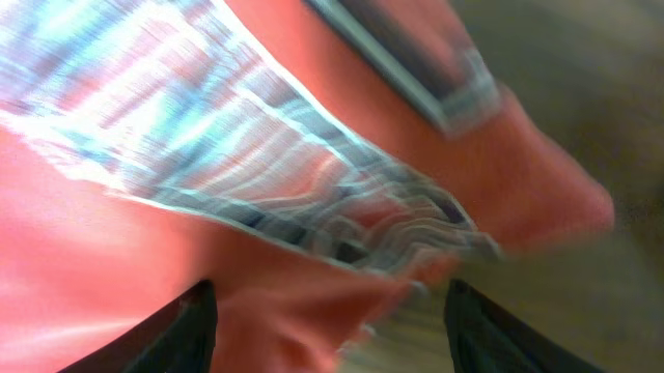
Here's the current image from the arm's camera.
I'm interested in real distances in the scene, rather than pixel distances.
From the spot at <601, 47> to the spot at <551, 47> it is 2.4 centimeters.
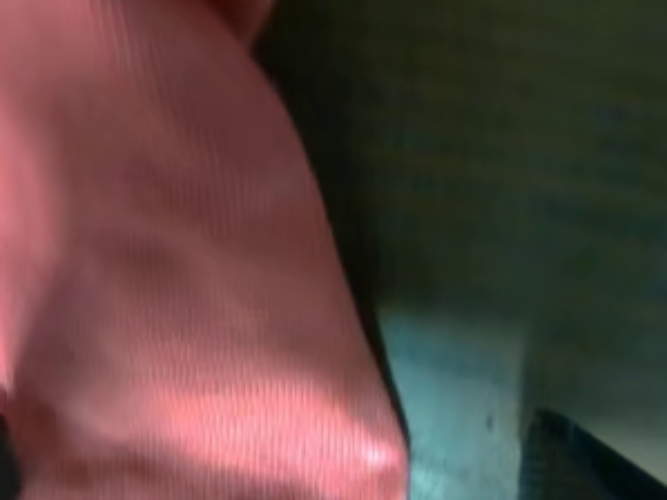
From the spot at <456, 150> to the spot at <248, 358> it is 3.7 centimeters.
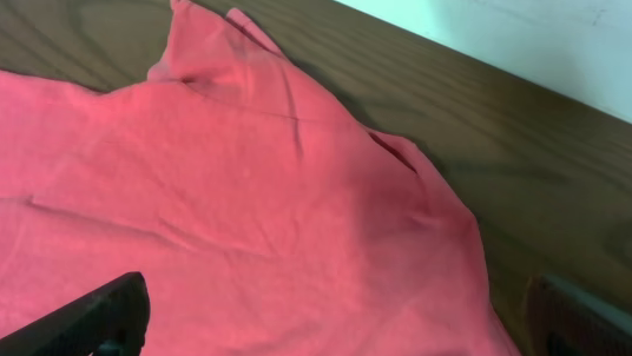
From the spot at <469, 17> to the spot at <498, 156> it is 10.1 centimeters.
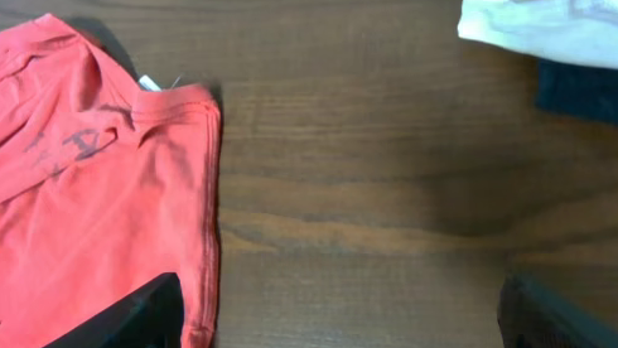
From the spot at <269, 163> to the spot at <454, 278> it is 14.3 centimeters.
